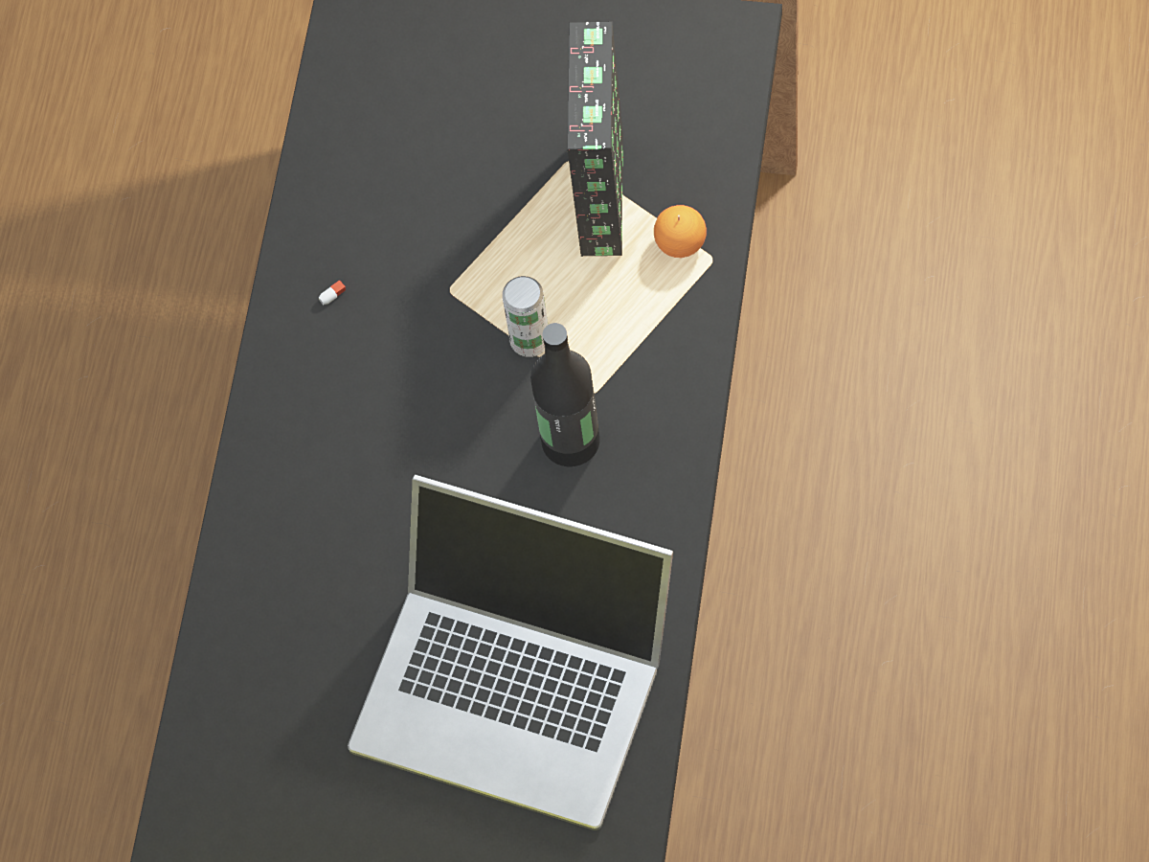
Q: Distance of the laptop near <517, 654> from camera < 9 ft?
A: no
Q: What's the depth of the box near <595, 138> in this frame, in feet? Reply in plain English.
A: The range from the camera to the box near <595, 138> is 12.9 ft.
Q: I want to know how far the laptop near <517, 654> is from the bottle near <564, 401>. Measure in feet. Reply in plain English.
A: In the real scene, the laptop near <517, 654> and the bottle near <564, 401> are separated by 1.1 ft, point to point.
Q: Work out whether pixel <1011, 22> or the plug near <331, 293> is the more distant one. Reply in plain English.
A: Ranking pixel <1011, 22> and the plug near <331, 293> by depth, the farther comes out as pixel <1011, 22>.
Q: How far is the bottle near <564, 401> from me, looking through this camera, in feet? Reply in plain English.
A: The bottle near <564, 401> lies at roughly 12.7 ft from the camera.
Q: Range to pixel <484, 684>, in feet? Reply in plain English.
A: Measured from the camera, pixel <484, 684> is 12.8 ft away.
